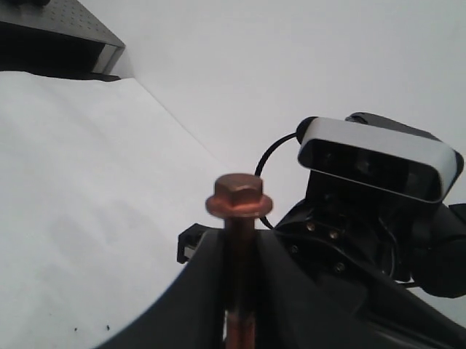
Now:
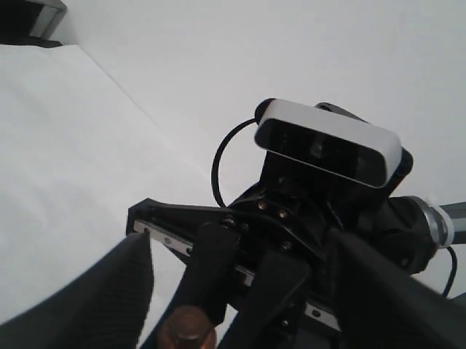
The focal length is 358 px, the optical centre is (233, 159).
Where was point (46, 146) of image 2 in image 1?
[107, 168]
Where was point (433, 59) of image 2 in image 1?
out of view
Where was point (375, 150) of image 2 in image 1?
moved
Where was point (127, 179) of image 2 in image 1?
[179, 200]
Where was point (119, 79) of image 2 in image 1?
[171, 107]
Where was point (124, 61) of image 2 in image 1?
[175, 90]
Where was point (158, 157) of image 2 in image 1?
[208, 179]
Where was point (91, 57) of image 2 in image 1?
[146, 89]
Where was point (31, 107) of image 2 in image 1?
[93, 134]
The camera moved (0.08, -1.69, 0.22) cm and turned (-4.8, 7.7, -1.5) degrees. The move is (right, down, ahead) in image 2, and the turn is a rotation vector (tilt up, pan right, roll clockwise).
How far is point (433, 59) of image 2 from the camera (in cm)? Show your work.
Match in image 1: out of view, so can't triangulate
Depth ≈ 62.9 cm
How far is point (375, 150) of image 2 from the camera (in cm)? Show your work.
Match in image 1: it moved, so can't triangulate
Depth ≈ 16.2 cm
